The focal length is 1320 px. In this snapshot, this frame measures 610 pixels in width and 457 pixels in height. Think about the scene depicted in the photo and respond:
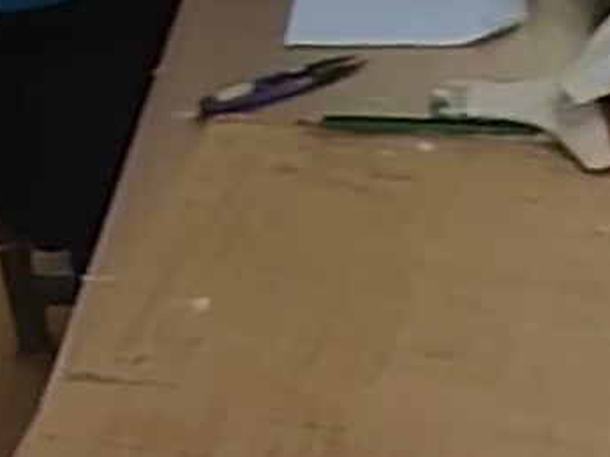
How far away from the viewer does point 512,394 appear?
1.786 ft

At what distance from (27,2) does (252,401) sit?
46.5cm

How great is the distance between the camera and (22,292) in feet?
4.900

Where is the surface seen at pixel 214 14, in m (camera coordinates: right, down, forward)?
(-0.054, -0.127, 0.793)

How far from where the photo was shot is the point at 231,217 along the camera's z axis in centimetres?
65.9

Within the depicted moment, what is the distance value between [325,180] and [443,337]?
13.4cm

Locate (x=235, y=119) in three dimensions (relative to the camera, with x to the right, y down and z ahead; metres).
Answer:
(-0.038, -0.059, 0.721)

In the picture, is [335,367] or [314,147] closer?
[335,367]

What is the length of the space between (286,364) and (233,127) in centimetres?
19.1

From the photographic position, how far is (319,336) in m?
0.578

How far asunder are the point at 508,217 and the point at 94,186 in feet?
1.493

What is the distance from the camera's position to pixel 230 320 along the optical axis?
591mm

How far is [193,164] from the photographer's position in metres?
0.704

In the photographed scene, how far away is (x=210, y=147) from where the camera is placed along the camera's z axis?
71.1 cm

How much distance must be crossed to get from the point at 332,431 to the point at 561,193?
19.5cm

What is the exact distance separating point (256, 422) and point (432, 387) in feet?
0.247

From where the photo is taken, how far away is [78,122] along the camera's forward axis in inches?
38.80

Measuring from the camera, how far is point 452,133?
27.59 inches

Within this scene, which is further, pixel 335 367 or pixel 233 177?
pixel 233 177

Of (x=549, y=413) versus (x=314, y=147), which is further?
(x=314, y=147)

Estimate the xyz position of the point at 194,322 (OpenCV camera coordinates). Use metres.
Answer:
(-0.050, 0.042, 0.597)
